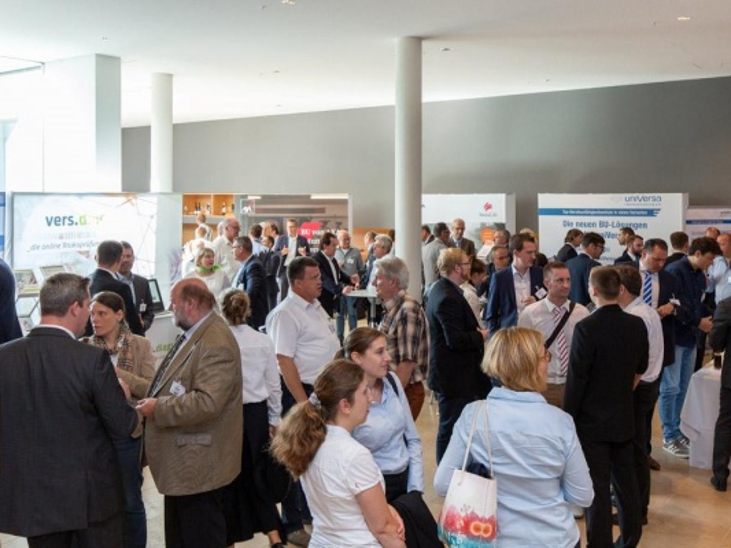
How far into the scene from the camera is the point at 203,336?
11.2 ft

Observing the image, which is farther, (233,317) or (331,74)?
(331,74)

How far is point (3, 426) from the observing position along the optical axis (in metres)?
3.02

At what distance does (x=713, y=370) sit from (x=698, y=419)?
368 millimetres

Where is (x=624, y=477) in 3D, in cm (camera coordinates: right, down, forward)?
(125, 98, 418)

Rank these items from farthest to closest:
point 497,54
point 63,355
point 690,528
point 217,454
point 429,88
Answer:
1. point 429,88
2. point 497,54
3. point 690,528
4. point 217,454
5. point 63,355

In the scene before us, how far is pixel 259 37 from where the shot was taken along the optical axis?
9.25m

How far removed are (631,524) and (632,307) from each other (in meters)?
1.17

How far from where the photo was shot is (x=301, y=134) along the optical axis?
1708 cm

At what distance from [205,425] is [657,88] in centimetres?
1118

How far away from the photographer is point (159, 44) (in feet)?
31.4

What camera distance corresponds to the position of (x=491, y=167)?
1460cm

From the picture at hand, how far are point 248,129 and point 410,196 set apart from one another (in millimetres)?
9097

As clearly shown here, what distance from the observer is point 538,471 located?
8.74 feet

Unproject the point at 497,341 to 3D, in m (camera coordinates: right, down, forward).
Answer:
(0.44, 0.23, 2.90)

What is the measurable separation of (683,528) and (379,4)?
498cm

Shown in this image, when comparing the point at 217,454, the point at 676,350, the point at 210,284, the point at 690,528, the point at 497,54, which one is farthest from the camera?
the point at 497,54

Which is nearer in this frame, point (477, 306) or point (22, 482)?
point (22, 482)

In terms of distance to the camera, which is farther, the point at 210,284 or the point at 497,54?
the point at 497,54

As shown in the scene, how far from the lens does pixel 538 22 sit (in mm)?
8474

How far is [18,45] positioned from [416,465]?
26.4 ft

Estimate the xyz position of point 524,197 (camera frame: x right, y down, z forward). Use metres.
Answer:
(2.60, -1.25, 14.24)

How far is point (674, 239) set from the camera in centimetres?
740
